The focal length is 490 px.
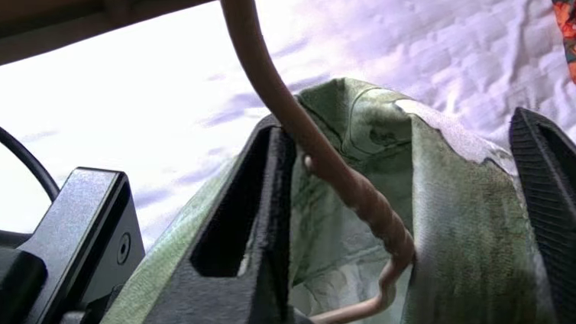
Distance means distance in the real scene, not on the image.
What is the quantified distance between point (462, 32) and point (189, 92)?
1.466 ft

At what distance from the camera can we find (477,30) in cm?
78.3

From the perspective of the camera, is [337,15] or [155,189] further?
[337,15]

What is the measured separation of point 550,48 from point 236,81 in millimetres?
533

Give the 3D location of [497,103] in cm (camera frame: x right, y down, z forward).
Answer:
(31.8, -8.8, 70.8)

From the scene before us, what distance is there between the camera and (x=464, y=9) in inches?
31.77

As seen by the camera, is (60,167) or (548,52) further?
(548,52)

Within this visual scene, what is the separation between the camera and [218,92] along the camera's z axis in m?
0.675

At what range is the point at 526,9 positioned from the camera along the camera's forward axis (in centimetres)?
82.1

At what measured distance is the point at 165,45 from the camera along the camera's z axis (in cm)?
70.5

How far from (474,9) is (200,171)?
0.544 m

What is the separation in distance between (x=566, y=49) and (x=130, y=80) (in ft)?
2.257

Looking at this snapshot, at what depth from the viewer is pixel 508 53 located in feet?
2.506

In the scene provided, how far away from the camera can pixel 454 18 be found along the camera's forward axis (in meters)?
0.794

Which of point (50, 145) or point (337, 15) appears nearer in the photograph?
point (50, 145)

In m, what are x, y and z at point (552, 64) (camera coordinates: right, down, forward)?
(0.444, -0.164, 0.764)

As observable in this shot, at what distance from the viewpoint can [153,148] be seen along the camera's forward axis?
622mm

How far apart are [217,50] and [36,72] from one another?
0.724 feet

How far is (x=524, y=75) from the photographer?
745mm

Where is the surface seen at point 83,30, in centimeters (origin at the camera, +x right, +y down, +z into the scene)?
(-59.7, -39.0, 155.4)

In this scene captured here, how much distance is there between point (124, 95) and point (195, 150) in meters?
0.118
